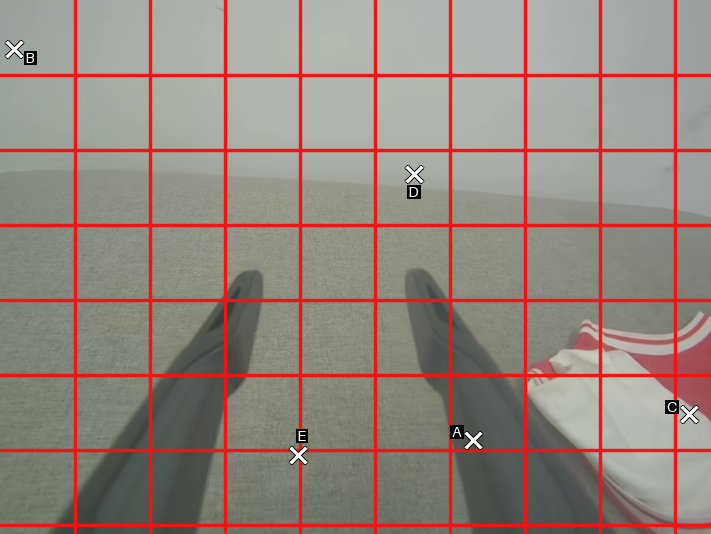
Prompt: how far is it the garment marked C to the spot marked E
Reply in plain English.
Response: Best guess: 8.9 inches.

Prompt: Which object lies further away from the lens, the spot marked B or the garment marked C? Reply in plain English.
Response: Probably the spot marked B.

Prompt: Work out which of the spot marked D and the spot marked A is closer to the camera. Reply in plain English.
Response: Pretty sure it's the spot marked A.

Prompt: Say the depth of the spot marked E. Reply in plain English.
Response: 7.3 inches.

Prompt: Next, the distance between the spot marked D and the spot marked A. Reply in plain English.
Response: Looks like 23.8 inches.

